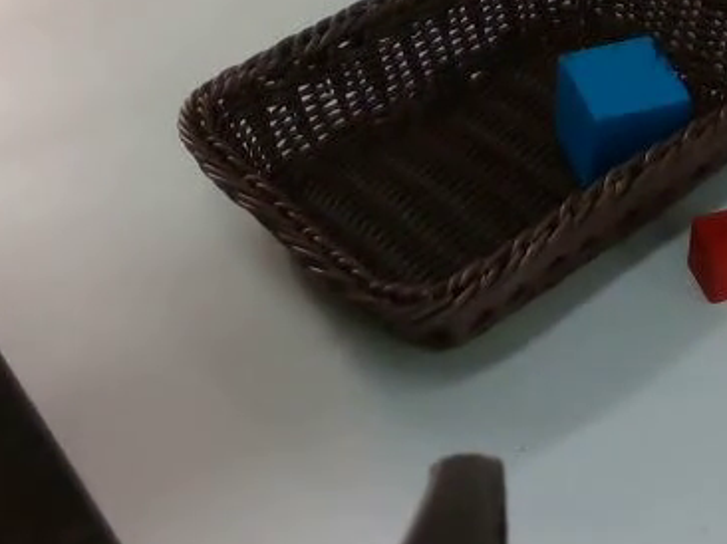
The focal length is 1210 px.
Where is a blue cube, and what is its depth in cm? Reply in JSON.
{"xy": [626, 102], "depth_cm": 56.3}
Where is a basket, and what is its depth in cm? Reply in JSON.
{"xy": [388, 137], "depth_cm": 63.3}
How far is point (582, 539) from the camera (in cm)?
46.4
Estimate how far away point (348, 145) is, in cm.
62.4
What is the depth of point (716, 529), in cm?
46.6
